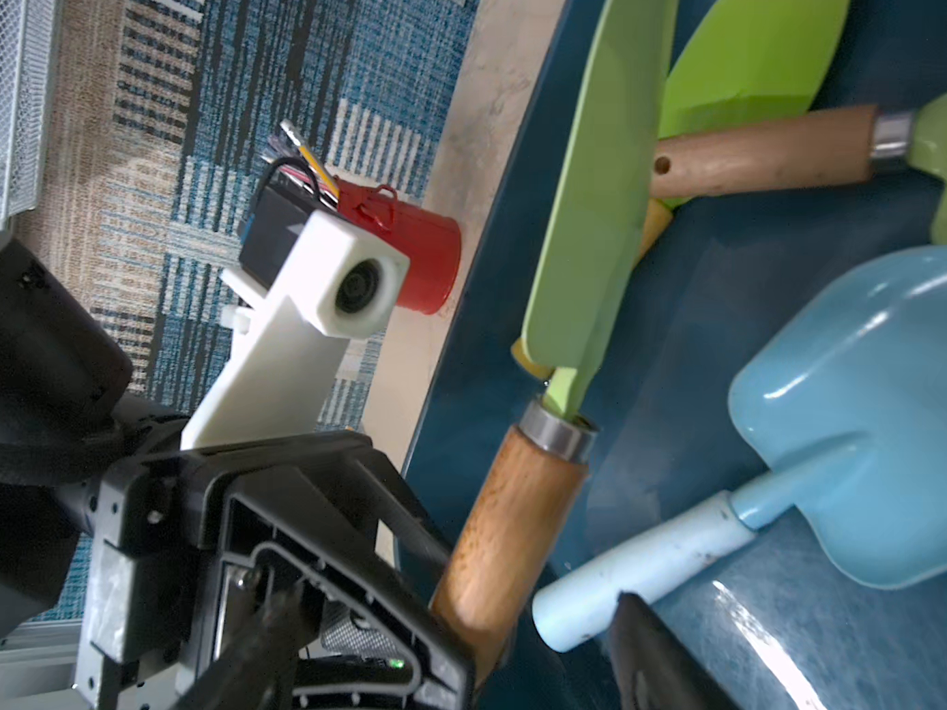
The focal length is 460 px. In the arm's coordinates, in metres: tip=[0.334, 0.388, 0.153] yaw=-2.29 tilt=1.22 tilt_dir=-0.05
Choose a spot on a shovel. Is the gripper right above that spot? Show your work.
Shovel: pixel (924, 406)
Spot straight below the gripper: (796, 591)
Error right in the image: about 0.048 m
Error up in the image: about 0.050 m
Image right, in the arm's axes = (cos(yaw), sin(yaw)) = (cos(-2.29), sin(-2.29)) = (-0.659, -0.752)
Image up, in the arm's axes = (-sin(yaw), cos(yaw)) = (0.752, -0.659)
Move = error right * image right + error up * image up = 0.048 * (-0.659, -0.752) + 0.050 * (0.752, -0.659) = (0.006, -0.069) m
New position = tip + move = (0.334, 0.388) + (0.006, -0.069) = (0.340, 0.319) m
Length of the move = sqrt(0.006^2 + (-0.069)^2) = 0.069 m
Lined up (within 0.02 m)? 0.069 >= 0.02, so no
